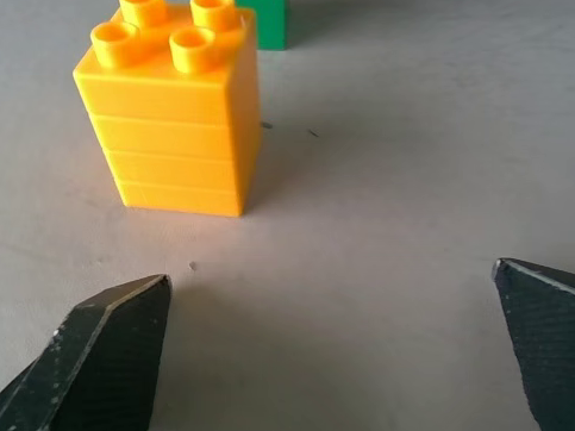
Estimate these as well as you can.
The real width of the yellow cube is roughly 3.9 centimetres.
